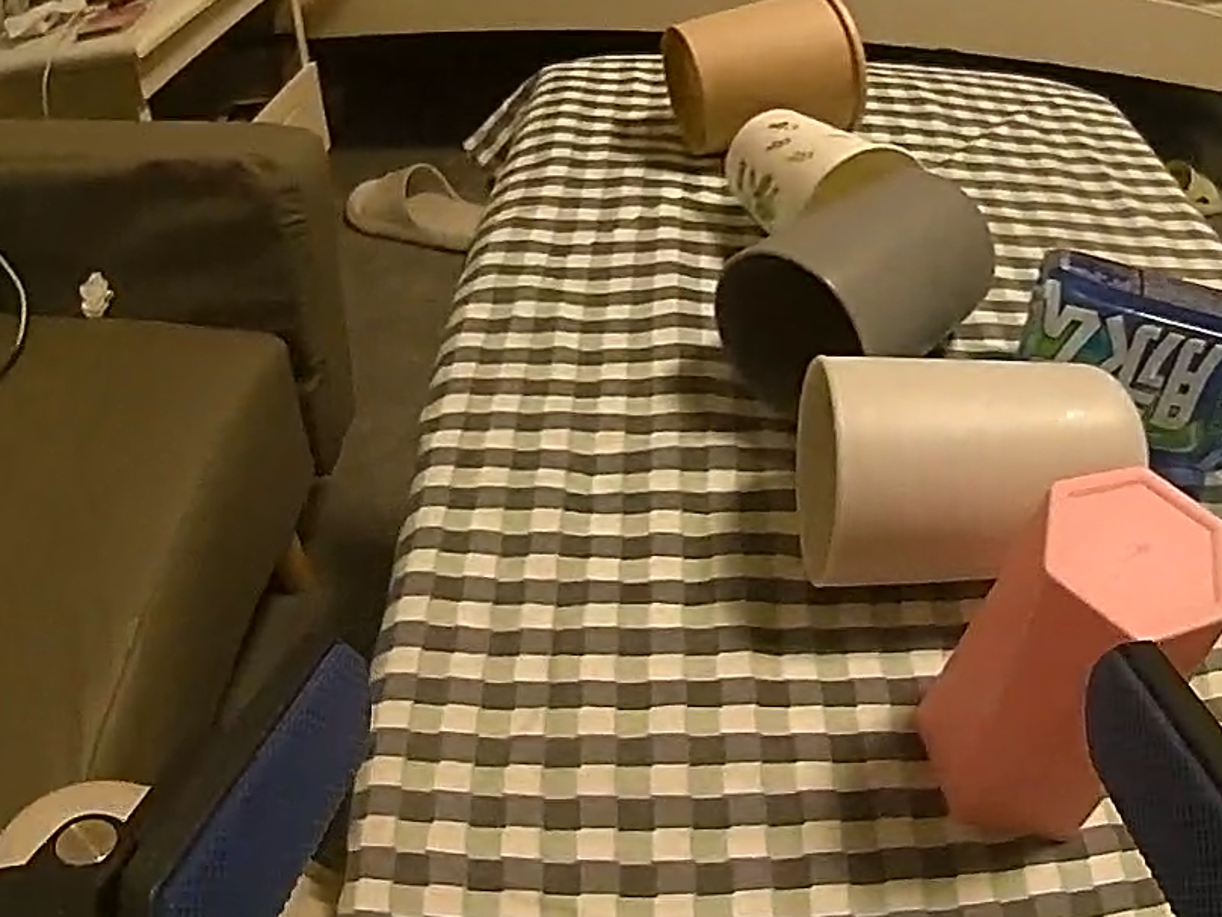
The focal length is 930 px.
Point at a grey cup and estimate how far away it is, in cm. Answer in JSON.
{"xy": [881, 265], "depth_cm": 32.5}
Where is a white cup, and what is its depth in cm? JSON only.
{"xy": [923, 463], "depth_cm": 25.6}
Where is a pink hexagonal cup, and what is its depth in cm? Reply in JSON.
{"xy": [1117, 558], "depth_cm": 19.2}
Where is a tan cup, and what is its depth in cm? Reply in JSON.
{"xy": [763, 53], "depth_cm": 45.6}
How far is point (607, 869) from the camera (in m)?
0.223
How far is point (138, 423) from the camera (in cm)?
60.5
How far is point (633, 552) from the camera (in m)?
0.303
